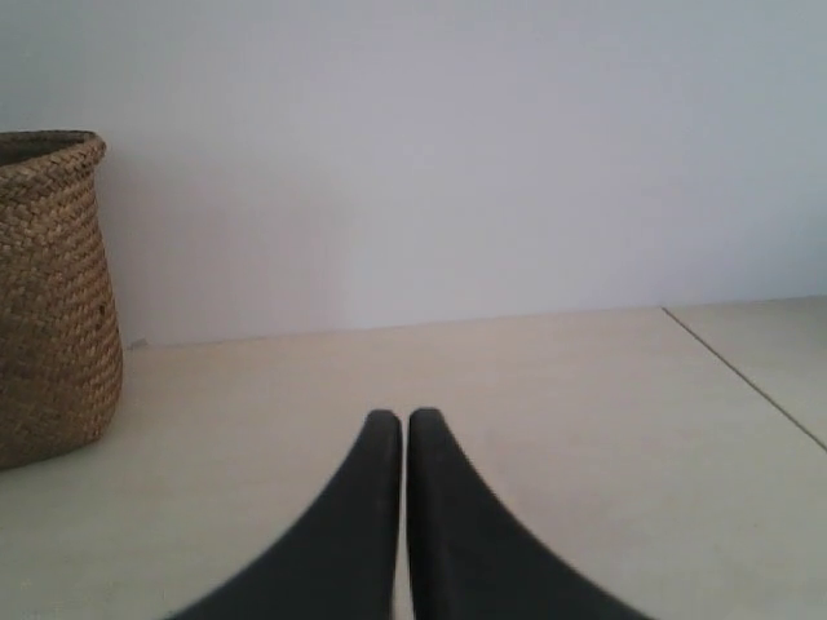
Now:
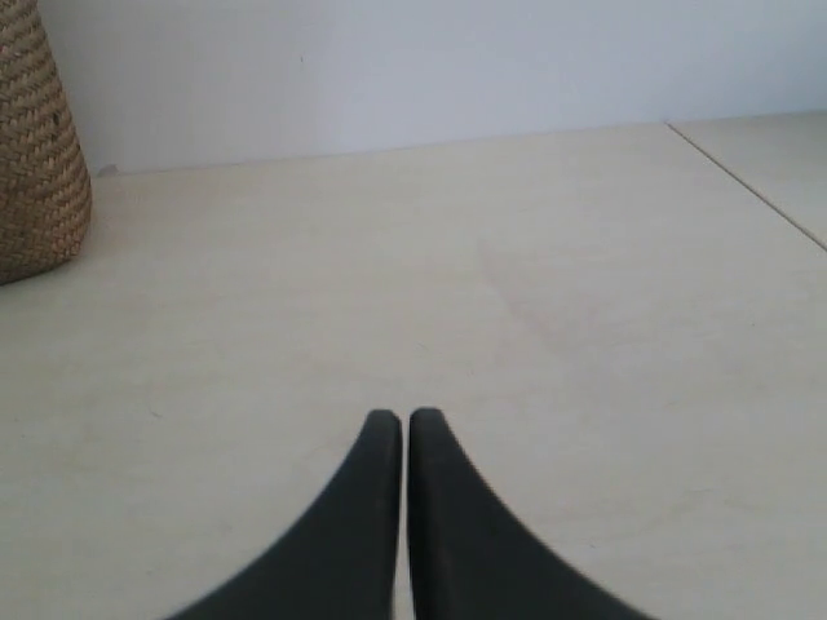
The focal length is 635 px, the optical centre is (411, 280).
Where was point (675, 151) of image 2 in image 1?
[671, 336]
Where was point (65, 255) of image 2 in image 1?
[94, 435]
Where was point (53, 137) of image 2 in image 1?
[97, 327]
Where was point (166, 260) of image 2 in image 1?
[187, 440]
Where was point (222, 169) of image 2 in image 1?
[246, 344]
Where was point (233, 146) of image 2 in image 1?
[258, 323]
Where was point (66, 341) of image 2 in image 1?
[87, 528]
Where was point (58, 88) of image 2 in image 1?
[107, 281]
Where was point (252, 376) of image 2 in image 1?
hidden
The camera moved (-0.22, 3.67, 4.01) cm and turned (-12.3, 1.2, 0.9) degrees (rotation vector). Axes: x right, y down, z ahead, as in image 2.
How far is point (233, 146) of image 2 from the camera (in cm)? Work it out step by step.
Same point in image 1: (258, 323)
Lens distortion: small
With the camera's turn undone = (258, 323) rotated by (12.3, -1.2, -0.9) degrees = (242, 188)
Disparity in y = 188 - 146 = 42 px
Pixels from centre = 188 - 280 = -92 px
Depth = (focal length · move down - pixels from centre · move ahead) / disparity = (635 · 3.67 - (-92) · 4.01) / 42 = (2330.45 - (-368.92)) / 42 = 2699.37 / 42 = 64.3 cm
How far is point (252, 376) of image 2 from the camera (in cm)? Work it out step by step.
Same point in image 1: hidden, so can't triangulate
Estimated depth ≈ 39.5 cm
